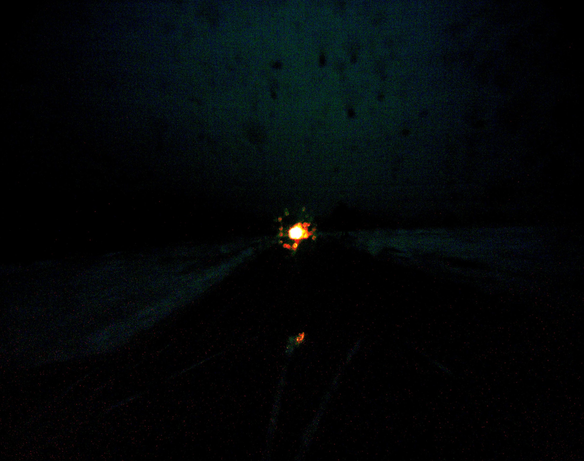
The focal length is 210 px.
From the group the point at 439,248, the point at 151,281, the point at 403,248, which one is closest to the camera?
the point at 151,281

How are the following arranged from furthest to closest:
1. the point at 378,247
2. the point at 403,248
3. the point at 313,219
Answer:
the point at 313,219, the point at 378,247, the point at 403,248

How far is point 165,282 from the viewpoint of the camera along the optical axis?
9341 millimetres

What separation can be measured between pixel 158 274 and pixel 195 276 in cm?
327

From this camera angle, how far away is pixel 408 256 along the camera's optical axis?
12338 mm

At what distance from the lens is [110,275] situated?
12.6m

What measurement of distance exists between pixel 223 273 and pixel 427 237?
26.7m

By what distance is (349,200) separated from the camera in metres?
29.2

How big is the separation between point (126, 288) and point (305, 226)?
54736mm

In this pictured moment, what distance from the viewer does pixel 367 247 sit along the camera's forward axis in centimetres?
2013

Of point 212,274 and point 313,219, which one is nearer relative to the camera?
point 212,274

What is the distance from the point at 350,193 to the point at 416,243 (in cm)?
1153

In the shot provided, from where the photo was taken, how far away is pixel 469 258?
10425 millimetres

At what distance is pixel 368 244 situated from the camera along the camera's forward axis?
22711 mm

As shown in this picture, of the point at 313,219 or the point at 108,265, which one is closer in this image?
the point at 108,265

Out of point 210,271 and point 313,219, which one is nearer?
point 210,271

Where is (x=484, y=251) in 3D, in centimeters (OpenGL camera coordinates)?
(1185, -114, -1267)

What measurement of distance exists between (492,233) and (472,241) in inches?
376

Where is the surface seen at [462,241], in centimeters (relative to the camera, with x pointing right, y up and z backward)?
(1582, -83, -1918)

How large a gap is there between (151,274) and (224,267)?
14.3 ft

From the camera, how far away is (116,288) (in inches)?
339

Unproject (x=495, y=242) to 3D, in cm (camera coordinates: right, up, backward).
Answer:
(1628, -83, -1653)

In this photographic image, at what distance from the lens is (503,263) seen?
28.3ft
